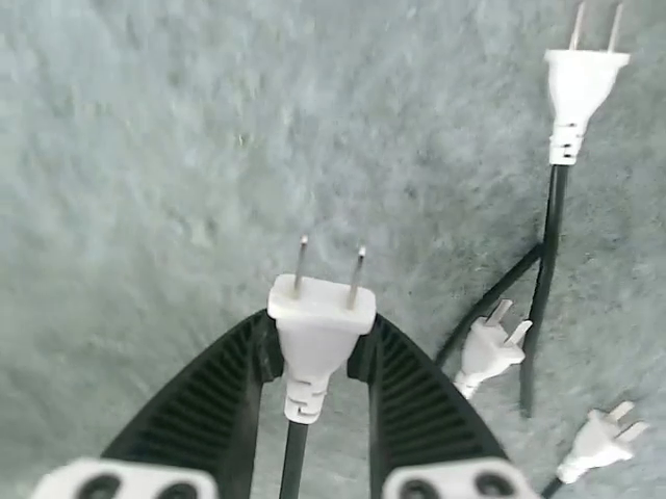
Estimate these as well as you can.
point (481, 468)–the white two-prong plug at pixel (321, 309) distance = 2 inches
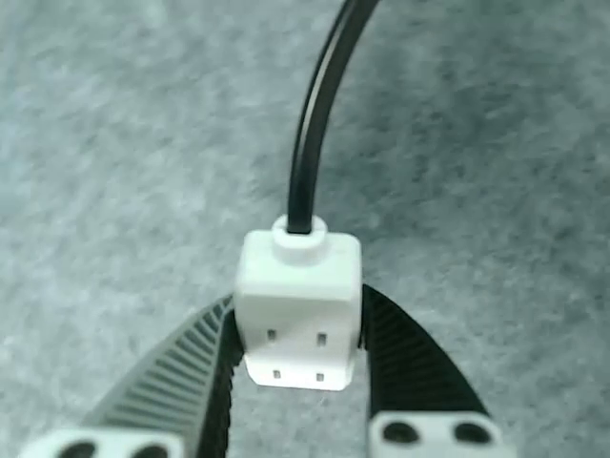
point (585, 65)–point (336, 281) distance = 4 inches
